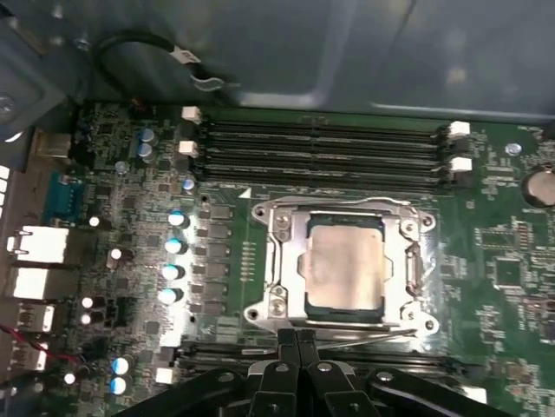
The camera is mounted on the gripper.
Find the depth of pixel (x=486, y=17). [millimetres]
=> around 130 mm
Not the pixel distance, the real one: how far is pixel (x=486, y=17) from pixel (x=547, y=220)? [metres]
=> around 0.126 m
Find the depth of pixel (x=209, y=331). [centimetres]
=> around 18.2 cm
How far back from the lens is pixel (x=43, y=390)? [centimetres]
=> around 17.0 cm
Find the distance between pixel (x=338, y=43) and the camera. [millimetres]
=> around 151 mm
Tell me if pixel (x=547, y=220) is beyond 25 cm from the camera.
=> no
